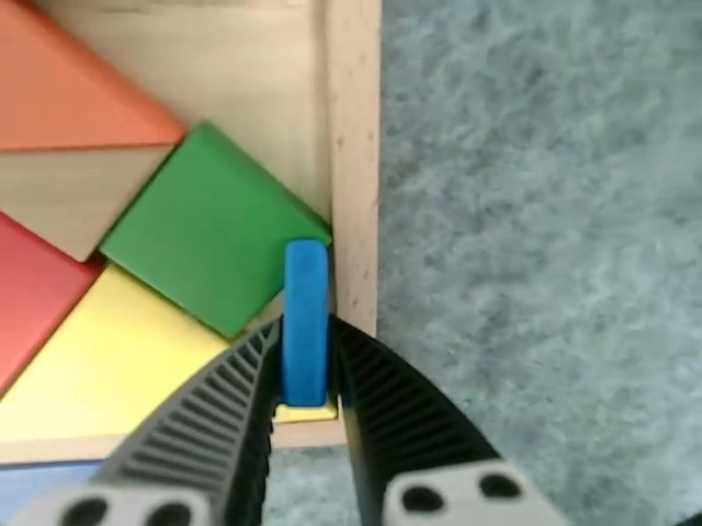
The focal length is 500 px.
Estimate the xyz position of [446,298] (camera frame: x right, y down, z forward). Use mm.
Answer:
(29, 11, 136)

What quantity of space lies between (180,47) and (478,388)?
123 mm

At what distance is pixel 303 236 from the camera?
4.55 inches

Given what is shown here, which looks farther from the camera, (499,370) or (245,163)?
(499,370)

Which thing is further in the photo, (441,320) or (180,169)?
(441,320)

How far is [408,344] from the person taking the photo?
0.469ft

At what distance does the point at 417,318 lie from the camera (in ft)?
0.455

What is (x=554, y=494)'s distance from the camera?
0.611ft

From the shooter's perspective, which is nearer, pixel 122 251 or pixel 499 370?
pixel 122 251

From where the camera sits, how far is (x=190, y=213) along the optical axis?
110 millimetres

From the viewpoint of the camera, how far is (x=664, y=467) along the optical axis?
0.184 metres

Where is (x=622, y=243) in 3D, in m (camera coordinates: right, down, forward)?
(0.075, -0.004, 0.133)

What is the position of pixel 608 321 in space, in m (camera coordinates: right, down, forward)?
(0.077, 0.018, 0.144)

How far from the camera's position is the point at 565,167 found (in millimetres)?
122

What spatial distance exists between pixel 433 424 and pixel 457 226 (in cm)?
5.4

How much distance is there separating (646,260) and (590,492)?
0.337 feet

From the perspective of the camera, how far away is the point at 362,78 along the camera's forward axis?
0.345 feet

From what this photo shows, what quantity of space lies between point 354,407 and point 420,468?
1.9cm

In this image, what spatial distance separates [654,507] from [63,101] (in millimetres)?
245

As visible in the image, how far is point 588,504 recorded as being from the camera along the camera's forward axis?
192mm
